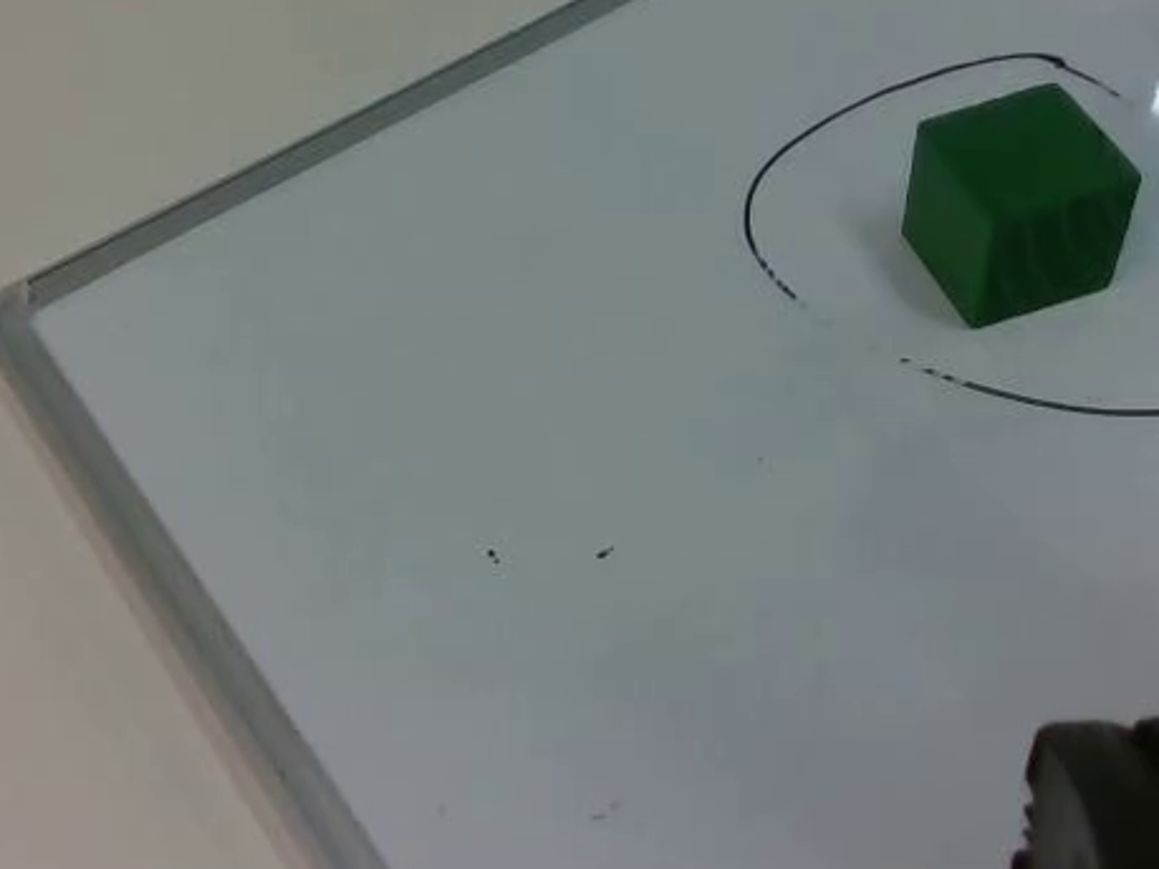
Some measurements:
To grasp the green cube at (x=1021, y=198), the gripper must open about 7 cm.
